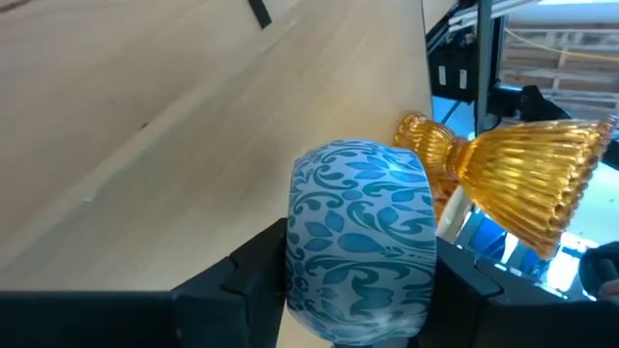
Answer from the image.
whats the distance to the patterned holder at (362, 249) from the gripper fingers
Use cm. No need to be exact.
~3cm
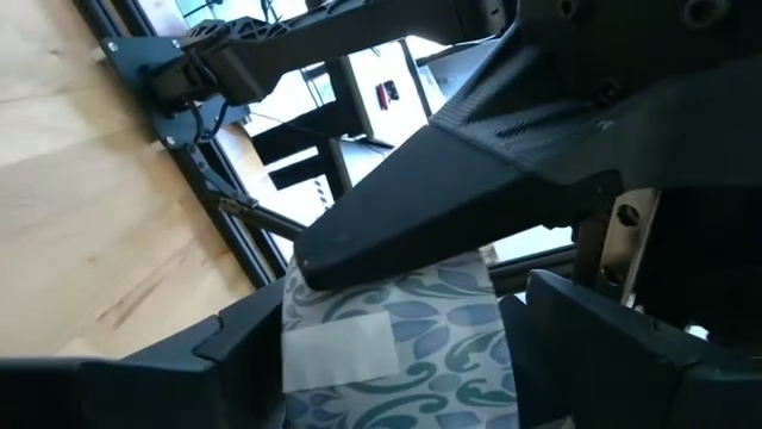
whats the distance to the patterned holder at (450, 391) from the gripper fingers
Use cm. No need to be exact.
~5cm
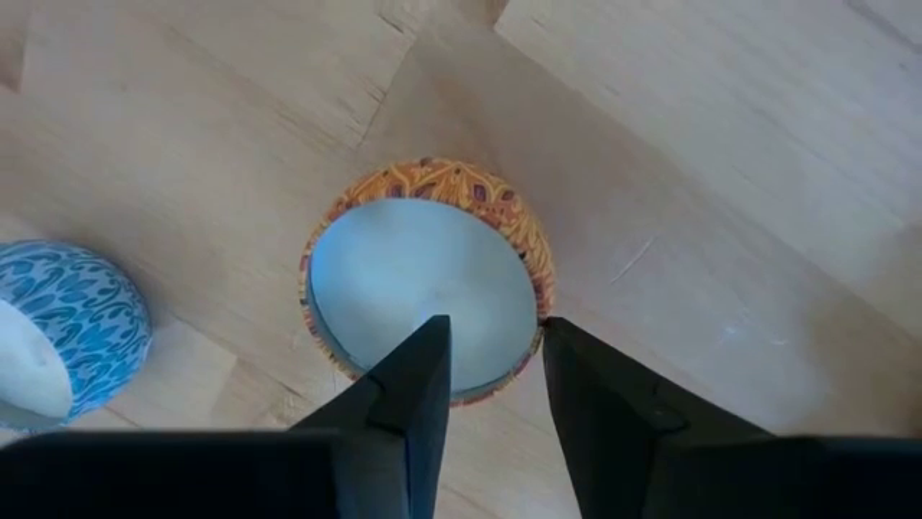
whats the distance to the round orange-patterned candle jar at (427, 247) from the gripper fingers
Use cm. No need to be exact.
~3cm
